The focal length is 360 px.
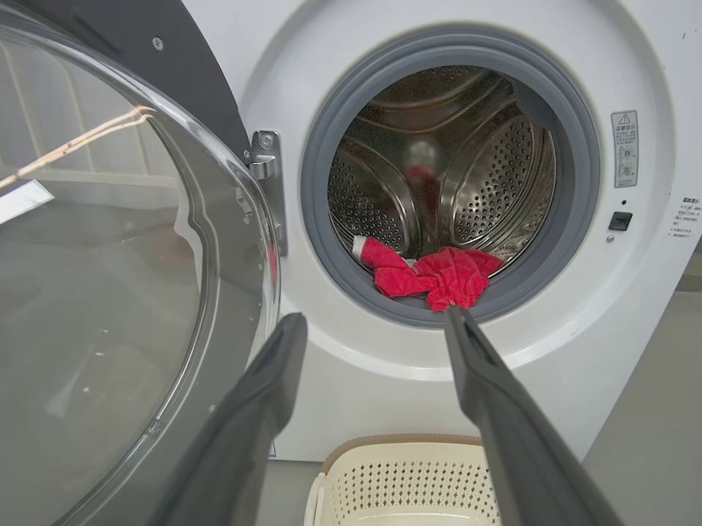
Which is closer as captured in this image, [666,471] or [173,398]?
[173,398]

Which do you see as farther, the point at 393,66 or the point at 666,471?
the point at 666,471

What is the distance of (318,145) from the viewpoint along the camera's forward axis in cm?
34.9

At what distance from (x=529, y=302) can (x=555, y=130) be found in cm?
20.0

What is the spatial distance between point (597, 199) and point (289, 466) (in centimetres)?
56.8

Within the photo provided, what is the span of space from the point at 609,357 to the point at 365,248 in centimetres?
33.9

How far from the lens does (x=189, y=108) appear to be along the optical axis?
0.24 metres

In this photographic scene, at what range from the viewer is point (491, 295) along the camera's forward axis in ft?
1.42

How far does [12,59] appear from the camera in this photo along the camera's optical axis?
0.16m

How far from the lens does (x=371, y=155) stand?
643 millimetres

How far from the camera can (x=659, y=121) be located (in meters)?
0.31

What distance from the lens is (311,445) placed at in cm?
53.9

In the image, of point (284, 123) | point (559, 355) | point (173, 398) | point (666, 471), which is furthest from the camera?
point (666, 471)

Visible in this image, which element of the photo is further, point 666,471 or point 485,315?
point 666,471

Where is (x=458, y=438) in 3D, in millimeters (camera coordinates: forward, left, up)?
(468, -143, -235)

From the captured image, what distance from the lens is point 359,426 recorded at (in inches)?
20.12

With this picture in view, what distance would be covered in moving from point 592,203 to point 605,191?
0.70 inches

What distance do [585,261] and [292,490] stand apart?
51.0 centimetres

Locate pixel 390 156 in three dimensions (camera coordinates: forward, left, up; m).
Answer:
(0.644, -0.071, 0.193)

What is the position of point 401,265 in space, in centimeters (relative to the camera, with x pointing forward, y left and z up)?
(47.2, -6.7, -0.4)

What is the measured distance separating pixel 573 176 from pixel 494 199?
0.32 metres

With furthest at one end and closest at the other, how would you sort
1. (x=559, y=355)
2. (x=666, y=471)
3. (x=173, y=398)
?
(x=666, y=471)
(x=559, y=355)
(x=173, y=398)

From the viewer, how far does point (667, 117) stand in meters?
0.30
